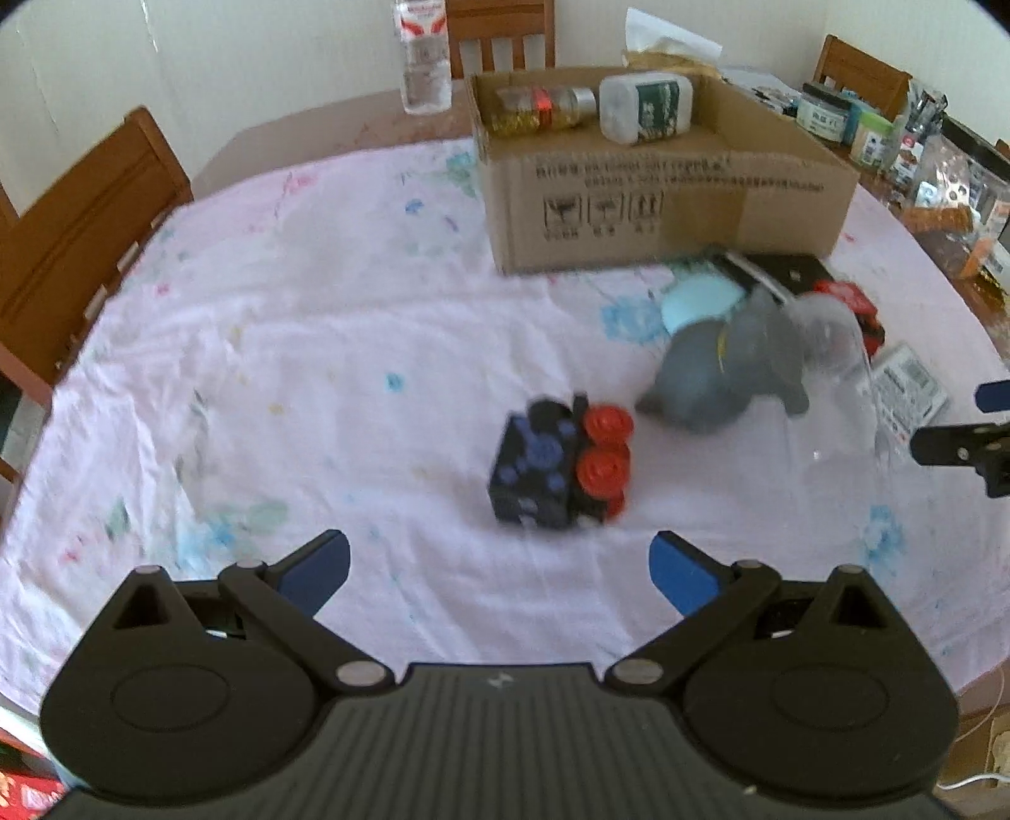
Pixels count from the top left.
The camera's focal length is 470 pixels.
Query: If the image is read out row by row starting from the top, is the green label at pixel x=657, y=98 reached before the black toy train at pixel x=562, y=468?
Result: yes
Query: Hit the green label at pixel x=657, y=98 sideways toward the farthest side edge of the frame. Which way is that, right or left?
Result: left
